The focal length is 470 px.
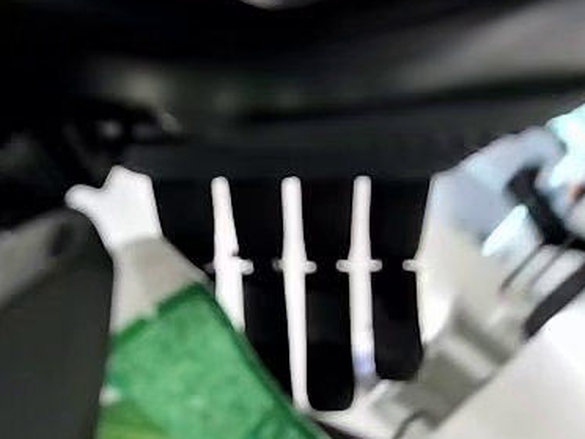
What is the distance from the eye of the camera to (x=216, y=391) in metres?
0.083

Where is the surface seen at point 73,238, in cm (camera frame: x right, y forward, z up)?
(-2.9, 6.5, -0.3)

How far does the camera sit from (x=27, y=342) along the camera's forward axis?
0.061 m

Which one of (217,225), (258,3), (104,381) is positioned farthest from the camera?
(217,225)

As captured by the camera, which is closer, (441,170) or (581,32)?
(581,32)

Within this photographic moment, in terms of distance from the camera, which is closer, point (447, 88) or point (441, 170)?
point (447, 88)

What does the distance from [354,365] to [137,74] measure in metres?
0.087

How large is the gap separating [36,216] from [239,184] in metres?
0.048

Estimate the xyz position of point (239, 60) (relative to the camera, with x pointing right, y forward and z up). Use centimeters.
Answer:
(-0.6, 5.4, 1.7)

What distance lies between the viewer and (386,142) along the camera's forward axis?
69 mm

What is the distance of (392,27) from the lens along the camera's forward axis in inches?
2.03

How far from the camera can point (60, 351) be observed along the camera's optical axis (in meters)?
0.065

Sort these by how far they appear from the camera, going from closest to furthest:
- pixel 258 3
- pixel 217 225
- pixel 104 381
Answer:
pixel 258 3 → pixel 104 381 → pixel 217 225

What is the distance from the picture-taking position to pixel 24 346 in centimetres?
6.0

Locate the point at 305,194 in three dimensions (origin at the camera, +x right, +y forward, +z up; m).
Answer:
(0.003, 0.104, 0.005)

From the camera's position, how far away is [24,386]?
0.061 m

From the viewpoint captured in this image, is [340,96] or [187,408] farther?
[187,408]

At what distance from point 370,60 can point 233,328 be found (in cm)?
5.5

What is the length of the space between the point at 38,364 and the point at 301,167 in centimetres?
4.7

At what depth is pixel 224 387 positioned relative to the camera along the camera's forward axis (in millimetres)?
84

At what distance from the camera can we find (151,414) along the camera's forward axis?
80 millimetres

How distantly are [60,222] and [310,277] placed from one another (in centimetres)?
6.3

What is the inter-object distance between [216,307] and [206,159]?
0.030 meters
